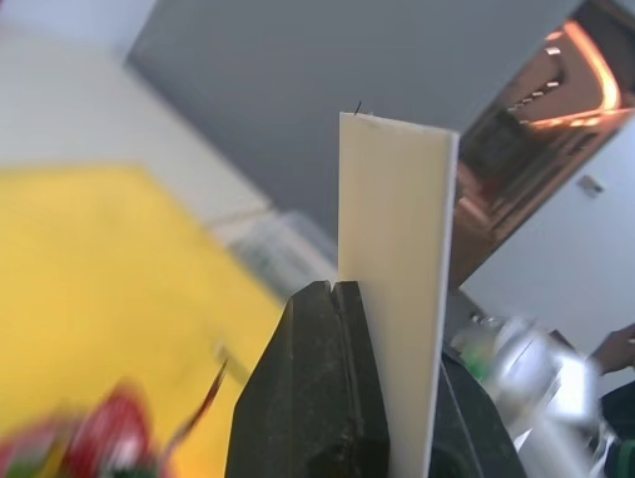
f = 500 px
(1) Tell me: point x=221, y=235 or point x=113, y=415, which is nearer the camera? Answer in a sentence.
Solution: Point x=113, y=415 is closer to the camera.
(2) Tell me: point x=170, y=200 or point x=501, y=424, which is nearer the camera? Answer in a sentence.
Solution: Point x=501, y=424 is closer to the camera.
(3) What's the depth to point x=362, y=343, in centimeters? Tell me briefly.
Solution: 6.8 cm, roughly.
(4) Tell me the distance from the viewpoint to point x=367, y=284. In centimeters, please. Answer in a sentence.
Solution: Its depth is about 7.3 cm.
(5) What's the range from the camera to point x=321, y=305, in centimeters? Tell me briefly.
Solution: Depth: 7.6 cm.
